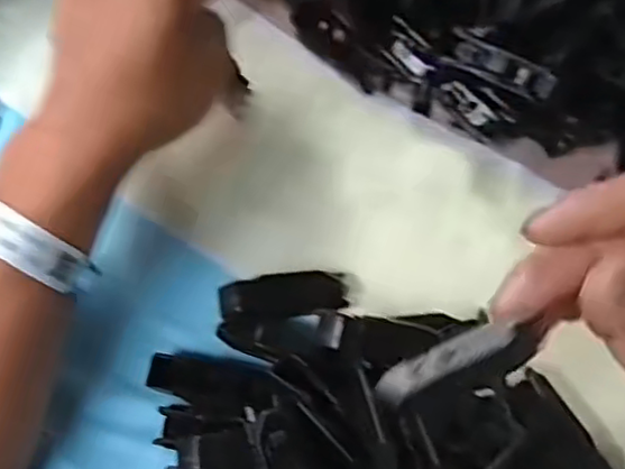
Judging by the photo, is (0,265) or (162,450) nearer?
(0,265)

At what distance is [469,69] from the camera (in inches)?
16.68

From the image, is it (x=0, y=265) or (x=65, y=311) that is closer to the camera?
(x=0, y=265)

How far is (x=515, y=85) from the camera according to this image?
417 millimetres

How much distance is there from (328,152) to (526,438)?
18.6 cm

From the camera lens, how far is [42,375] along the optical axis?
311 mm

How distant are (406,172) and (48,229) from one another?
0.207m

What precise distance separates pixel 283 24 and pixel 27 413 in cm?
27.0

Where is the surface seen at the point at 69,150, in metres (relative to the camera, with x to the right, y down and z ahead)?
(-0.104, -0.035, 0.295)

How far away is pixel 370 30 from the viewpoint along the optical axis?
435 millimetres

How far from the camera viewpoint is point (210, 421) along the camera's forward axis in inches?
13.23

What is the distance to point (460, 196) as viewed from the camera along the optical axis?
16.43 inches

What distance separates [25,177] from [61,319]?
0.067 meters

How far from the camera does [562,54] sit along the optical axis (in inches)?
16.72

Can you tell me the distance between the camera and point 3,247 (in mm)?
284

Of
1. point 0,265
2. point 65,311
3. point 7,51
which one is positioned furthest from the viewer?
point 7,51

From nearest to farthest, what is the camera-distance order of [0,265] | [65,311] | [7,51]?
[0,265], [65,311], [7,51]

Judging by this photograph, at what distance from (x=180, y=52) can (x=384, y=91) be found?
16.6 centimetres

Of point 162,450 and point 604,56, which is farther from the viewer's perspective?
point 604,56

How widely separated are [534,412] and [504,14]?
216 mm

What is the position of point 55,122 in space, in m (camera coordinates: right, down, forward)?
(-0.112, -0.048, 0.301)

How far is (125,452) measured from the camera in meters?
0.330

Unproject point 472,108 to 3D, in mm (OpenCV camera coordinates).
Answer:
(83, -65, 411)
